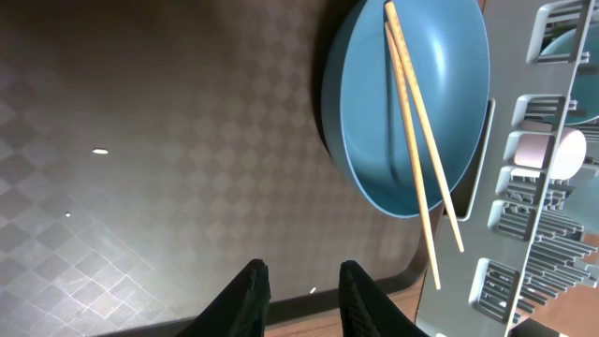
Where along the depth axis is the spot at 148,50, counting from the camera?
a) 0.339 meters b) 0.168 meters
b)
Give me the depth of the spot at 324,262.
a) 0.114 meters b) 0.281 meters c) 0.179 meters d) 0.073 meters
b)
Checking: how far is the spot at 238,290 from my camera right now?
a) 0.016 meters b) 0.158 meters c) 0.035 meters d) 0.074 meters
d)
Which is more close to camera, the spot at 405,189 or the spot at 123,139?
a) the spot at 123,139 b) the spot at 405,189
a)
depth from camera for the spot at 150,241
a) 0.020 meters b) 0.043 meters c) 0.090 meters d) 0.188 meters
d)
